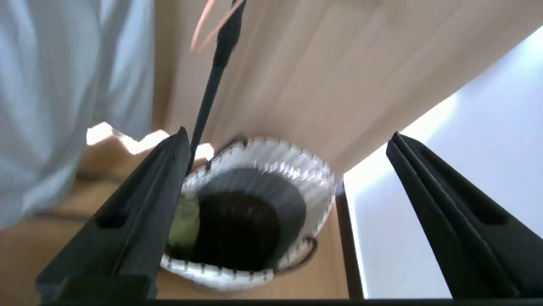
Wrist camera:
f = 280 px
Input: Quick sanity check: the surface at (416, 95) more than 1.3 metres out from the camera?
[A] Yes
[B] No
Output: B
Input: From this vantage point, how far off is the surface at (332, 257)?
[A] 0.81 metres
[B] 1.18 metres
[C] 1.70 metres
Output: B
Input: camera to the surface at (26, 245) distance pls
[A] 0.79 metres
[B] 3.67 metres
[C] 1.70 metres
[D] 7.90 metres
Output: A
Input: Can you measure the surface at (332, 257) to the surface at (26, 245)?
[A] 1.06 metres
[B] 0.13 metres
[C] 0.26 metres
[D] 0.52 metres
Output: A
